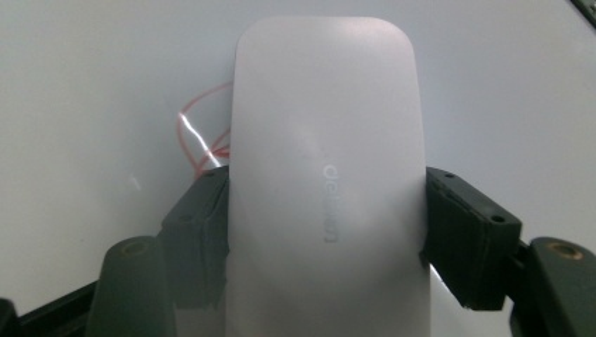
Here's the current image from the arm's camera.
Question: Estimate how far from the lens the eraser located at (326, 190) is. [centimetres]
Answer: 8.8 centimetres.

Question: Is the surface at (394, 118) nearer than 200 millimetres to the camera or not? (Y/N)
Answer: Y.

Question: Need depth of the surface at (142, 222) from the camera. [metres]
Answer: 0.120 metres.

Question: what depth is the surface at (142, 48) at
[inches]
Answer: 5.1 inches.

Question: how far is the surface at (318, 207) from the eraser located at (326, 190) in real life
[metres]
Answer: 0.005 metres.

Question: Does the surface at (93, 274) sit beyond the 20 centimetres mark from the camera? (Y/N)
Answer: N.

